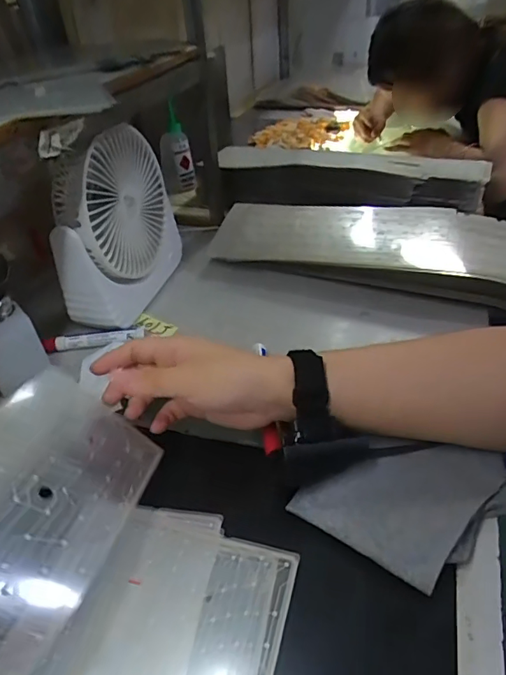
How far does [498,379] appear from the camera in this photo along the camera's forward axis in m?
0.376

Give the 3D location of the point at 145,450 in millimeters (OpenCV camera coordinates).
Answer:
(-85, 89, 383)

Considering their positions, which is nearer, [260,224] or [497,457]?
[497,457]

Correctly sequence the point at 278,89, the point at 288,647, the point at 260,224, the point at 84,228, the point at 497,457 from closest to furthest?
the point at 288,647, the point at 497,457, the point at 84,228, the point at 260,224, the point at 278,89

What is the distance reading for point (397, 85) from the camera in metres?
1.132

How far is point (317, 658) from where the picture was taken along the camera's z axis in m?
0.288

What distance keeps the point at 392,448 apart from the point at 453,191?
1.561 ft

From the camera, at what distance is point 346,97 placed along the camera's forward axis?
59.01 inches

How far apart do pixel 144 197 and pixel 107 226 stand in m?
0.079

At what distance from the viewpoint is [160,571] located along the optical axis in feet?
1.093

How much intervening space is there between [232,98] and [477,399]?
62.54 inches

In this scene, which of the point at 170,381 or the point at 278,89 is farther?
the point at 278,89

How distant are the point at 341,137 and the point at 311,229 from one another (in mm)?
725

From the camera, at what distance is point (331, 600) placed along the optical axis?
0.311 metres

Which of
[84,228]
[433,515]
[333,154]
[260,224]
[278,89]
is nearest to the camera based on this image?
[433,515]

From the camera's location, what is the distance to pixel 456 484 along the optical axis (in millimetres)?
366

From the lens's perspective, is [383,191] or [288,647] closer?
[288,647]

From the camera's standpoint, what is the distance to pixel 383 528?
0.340 metres

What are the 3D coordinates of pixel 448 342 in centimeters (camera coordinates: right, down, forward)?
(16.1, 0.4, 39.8)

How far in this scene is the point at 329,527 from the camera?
13.52 inches

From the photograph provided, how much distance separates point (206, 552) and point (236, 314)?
32.9 cm

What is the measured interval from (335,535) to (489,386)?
0.544 feet

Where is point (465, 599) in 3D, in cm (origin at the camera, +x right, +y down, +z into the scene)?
(13.4, 16.5, 30.6)
